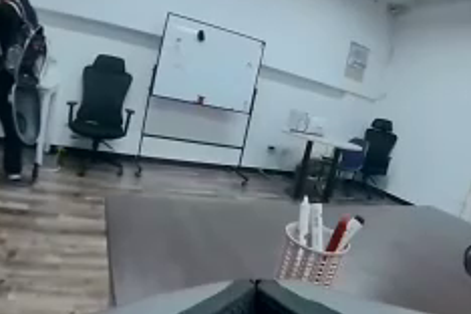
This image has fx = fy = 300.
The whiteboard is approximately 1.1 m in width.
The actual distance between the pen holder at (300, 262) and the whiteboard at (206, 67) is close to 3.2 m.
The whiteboard and the pen holder differ in depth, and the closer of them is the pen holder.
